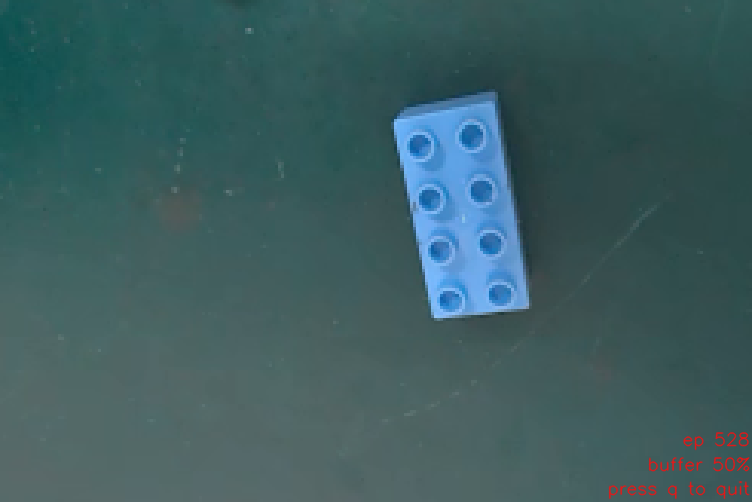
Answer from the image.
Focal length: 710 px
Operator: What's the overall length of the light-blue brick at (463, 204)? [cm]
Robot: ~6.7 cm.
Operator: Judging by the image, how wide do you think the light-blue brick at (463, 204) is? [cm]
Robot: ~3.2 cm.
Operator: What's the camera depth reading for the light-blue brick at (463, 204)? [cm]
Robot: ~21.9 cm.
